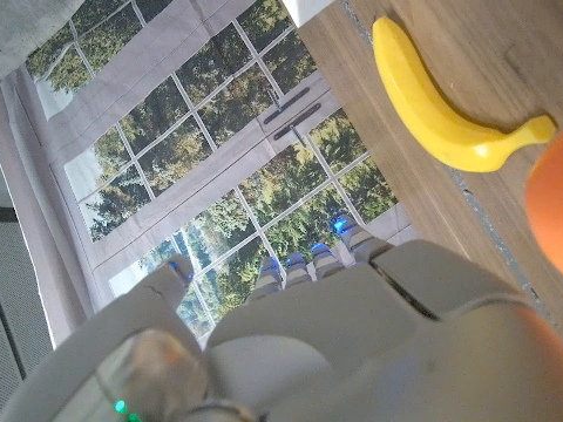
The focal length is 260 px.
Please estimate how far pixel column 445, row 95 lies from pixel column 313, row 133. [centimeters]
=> 37.3 cm
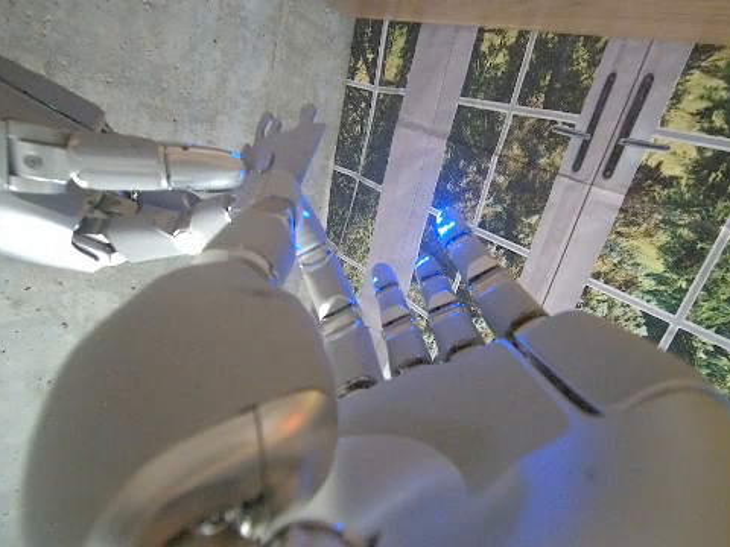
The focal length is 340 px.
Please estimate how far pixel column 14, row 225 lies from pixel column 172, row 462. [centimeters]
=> 19.7 cm
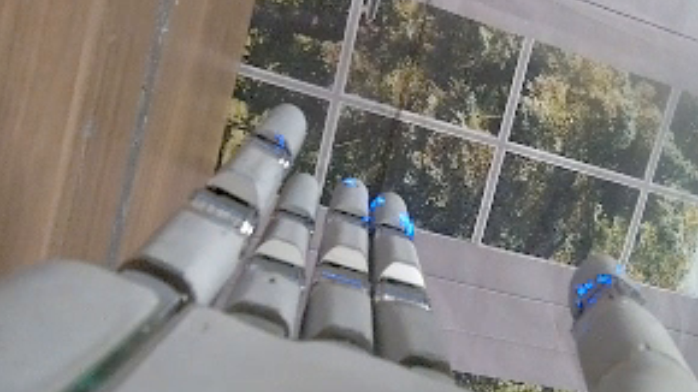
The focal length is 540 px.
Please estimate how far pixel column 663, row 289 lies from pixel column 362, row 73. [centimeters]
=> 46.1 cm
